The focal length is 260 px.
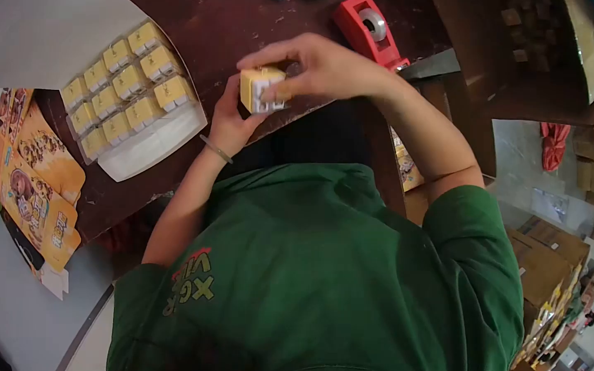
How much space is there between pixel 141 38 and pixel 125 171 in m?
0.229

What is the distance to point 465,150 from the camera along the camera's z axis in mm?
298

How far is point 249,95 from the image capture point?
265mm

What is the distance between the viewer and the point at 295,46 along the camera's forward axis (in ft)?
0.753

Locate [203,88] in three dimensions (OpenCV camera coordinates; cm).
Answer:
(-15.7, -16.1, 38.4)

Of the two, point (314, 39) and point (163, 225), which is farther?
point (163, 225)

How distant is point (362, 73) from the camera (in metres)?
0.231

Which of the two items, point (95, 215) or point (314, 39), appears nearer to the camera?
point (314, 39)

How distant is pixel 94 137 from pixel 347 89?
373 millimetres

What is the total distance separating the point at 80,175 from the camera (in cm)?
38.2

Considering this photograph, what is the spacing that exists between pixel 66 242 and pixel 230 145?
1.589ft

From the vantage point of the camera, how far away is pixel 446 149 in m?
0.283

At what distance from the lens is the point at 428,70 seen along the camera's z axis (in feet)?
3.406

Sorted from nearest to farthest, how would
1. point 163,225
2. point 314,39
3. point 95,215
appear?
point 314,39
point 163,225
point 95,215

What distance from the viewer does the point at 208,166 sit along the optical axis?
1.191 feet

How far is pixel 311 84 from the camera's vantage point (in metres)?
0.238

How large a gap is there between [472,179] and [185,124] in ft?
1.504

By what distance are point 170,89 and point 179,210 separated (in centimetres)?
18.0

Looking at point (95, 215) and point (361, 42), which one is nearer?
point (361, 42)

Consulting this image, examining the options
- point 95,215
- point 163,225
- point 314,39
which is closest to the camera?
point 314,39

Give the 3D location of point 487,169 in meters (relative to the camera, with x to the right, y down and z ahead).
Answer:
(0.672, -0.044, 0.710)

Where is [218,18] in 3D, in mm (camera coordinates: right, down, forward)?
(-134, -286, 353)

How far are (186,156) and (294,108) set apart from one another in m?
0.198
